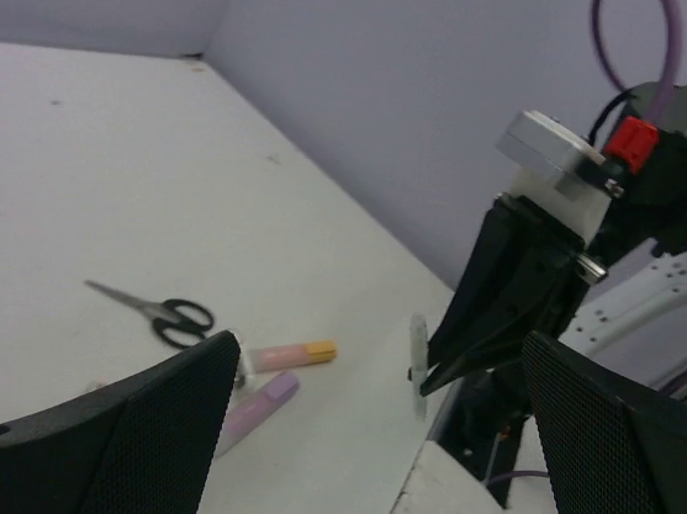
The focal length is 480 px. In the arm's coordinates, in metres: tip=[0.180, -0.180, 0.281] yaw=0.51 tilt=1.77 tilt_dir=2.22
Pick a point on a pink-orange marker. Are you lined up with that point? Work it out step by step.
Pink-orange marker: pixel (289, 353)
Going straight down, the gripper lands: below the image
Offset right in the image ≈ 0.059 m
Offset up in the image ≈ 0.265 m
Image right, in the arm's axes = (cos(yaw), sin(yaw)) = (cos(0.51), sin(0.51)) = (0.873, 0.488)
Image up, in the arm's axes = (-sin(yaw), cos(yaw)) = (-0.488, 0.873)
Move = offset right * image right + offset up * image up = 0.059 * (0.873, 0.488) + 0.265 * (-0.488, 0.873) = (-0.078, 0.260) m
Goal = tip + move = (0.180, -0.180) + (-0.078, 0.260) = (0.102, 0.080) m
Distance to move = sqrt((-0.078)^2 + 0.260^2) = 0.271 m
Lined up (within 0.02 m)? 0.271 >= 0.02, so no
